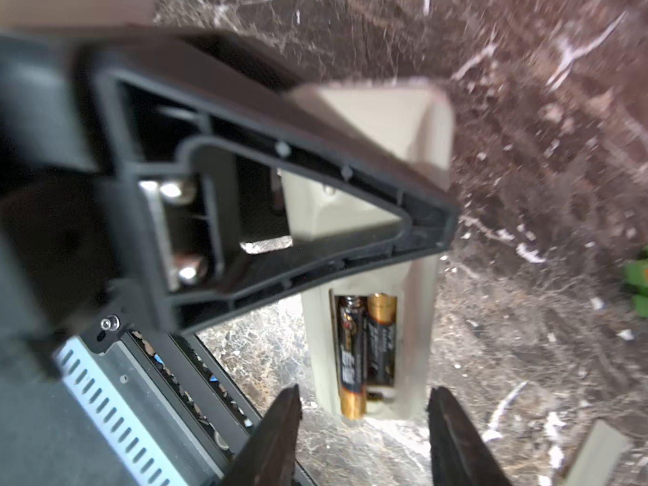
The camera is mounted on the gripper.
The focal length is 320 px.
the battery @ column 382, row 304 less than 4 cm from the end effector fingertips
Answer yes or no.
yes

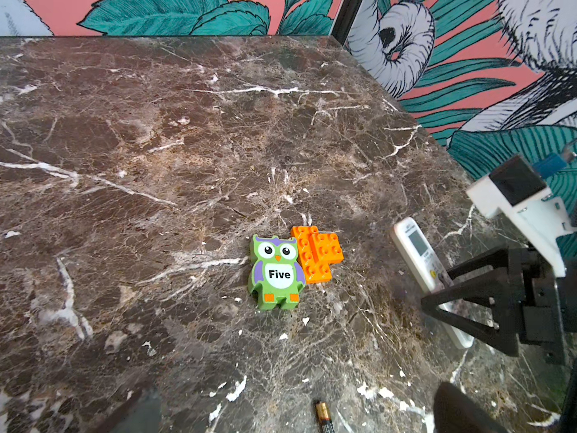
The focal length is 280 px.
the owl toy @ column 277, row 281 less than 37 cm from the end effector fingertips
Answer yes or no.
yes

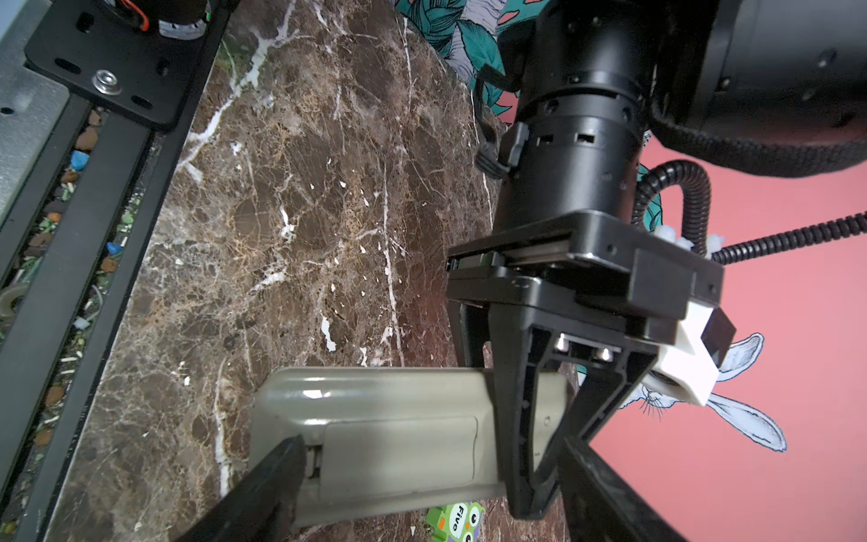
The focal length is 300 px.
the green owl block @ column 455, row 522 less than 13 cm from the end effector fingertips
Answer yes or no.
no

